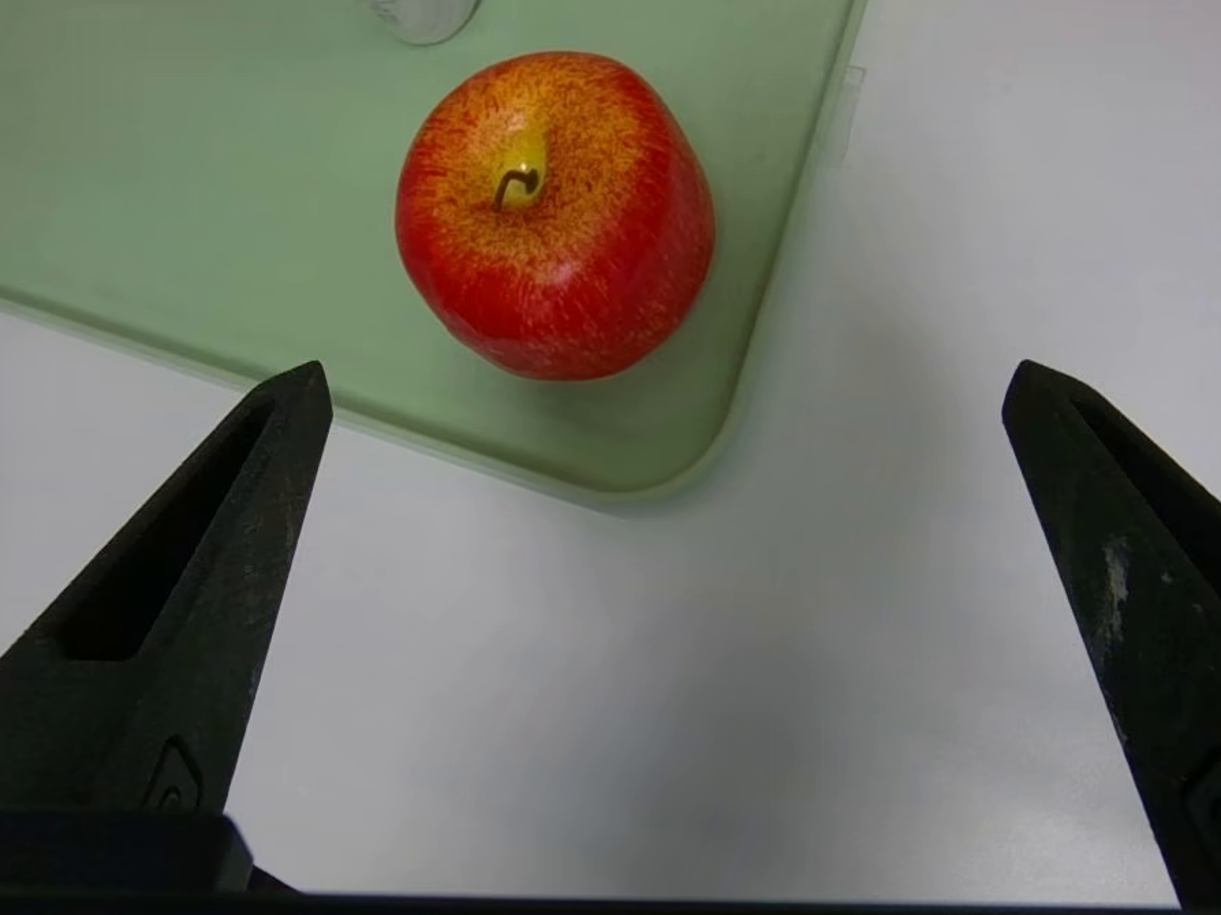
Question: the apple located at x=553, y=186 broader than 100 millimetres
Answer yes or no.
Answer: no

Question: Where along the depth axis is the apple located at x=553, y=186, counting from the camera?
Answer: 0.200 metres

